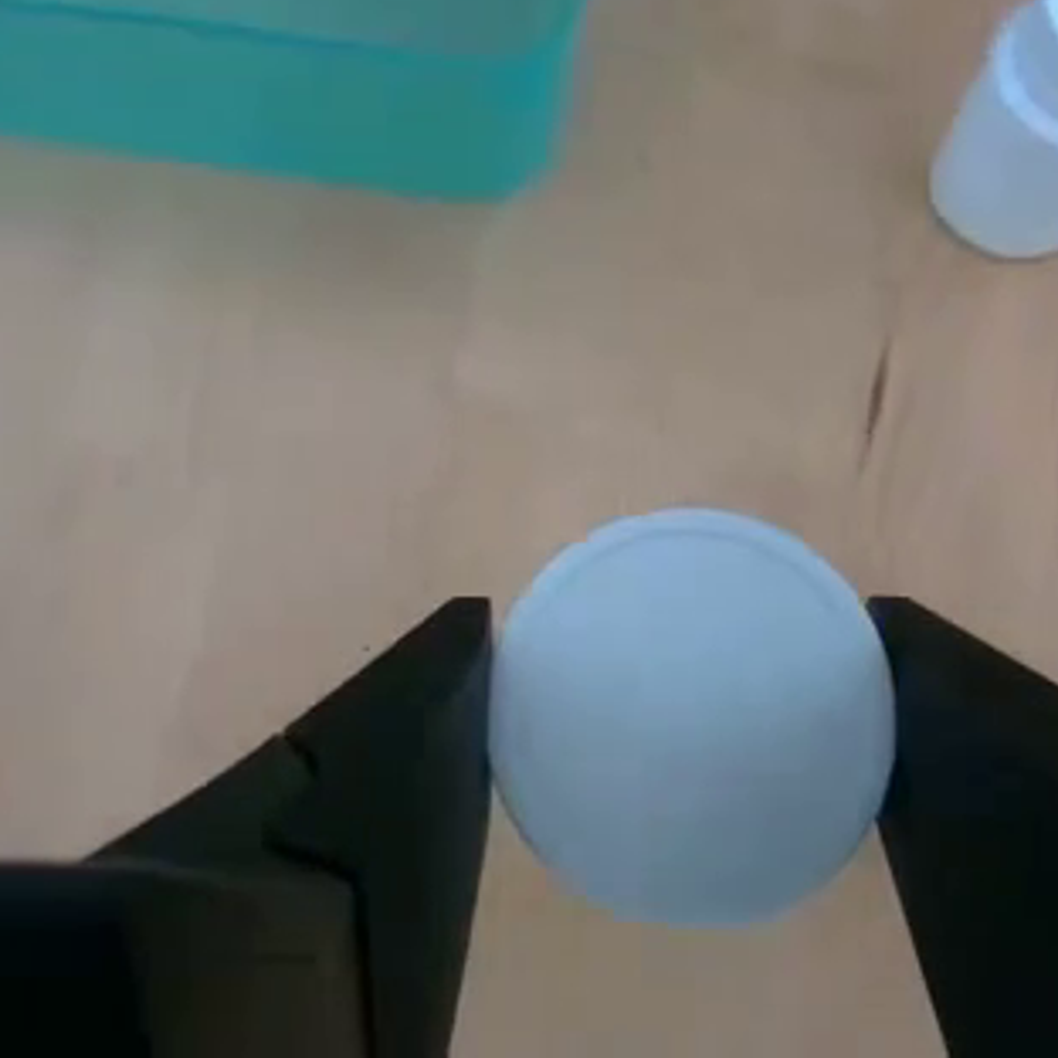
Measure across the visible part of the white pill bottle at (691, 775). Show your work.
Physical span ~ 3.5 cm
Edge pixels: (691, 510), (691, 927)
Span in the image = 927 - 510 = 417 px
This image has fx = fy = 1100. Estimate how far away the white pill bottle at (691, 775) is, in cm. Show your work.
Distance from the camera = focal length * physical span / span in the image = 1100 * 3.5 / 417 = 9.2 cm
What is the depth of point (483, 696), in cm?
9.2
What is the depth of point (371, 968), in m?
0.065
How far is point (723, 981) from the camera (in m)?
0.223
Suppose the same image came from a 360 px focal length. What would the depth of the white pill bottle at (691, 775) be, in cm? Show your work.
Distance from the camera = focal length * physical span / span in the image = 360 * 3.5 / 417 = 3.0 cm
